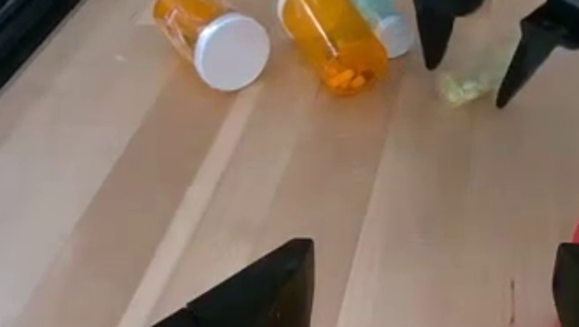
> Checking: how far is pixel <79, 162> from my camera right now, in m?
approximately 0.331 metres
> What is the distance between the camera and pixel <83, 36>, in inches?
approximately 15.9 inches
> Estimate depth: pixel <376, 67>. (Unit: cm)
approximately 33.3 centimetres
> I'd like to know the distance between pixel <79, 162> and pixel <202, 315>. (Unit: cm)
approximately 27.5 centimetres
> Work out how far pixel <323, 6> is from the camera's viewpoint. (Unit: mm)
approximately 337 millimetres
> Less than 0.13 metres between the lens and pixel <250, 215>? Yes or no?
no
